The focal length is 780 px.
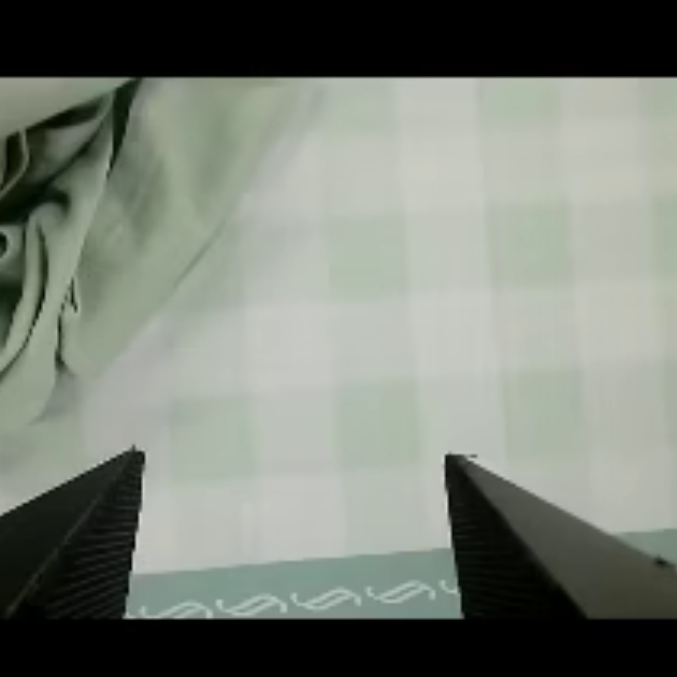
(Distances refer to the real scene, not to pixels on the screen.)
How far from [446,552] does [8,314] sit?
222 mm

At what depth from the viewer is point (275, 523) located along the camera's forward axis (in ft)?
1.16

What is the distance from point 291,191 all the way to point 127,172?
0.07 m

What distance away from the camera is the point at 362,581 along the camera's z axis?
353 mm

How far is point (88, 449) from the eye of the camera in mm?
349

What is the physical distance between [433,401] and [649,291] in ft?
0.37

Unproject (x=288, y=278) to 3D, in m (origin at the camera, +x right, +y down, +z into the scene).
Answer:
(-0.023, -0.028, 0.359)

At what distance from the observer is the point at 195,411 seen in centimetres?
35.3

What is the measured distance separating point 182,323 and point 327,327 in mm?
67

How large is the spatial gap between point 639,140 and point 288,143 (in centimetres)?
16.5

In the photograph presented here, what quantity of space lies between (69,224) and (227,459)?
0.12m

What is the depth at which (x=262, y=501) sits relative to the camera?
1.157 ft

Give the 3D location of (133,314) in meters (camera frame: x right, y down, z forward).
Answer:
(-0.094, -0.011, 0.353)

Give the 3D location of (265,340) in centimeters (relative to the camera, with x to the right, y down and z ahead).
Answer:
(-3.4, 0.1, 35.7)

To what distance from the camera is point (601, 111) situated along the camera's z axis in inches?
14.62

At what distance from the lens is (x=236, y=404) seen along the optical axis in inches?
13.97

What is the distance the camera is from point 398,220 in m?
0.36

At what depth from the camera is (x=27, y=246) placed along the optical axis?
30.8 centimetres
